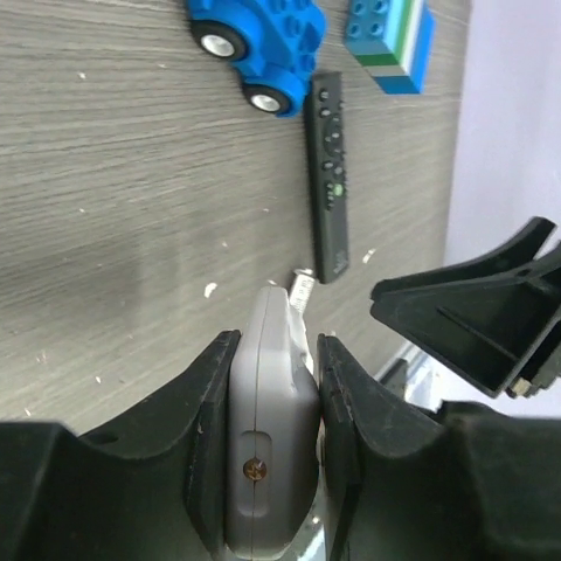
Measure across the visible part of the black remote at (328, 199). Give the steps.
Real size ~ 15.3 cm
Edge pixels: (321, 73), (333, 280)
Apparent size = sqrt((333 - 321)**2 + (280 - 73)**2) = 207 px
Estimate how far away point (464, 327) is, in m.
0.269
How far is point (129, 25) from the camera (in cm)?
21.2
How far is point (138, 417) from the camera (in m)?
0.083
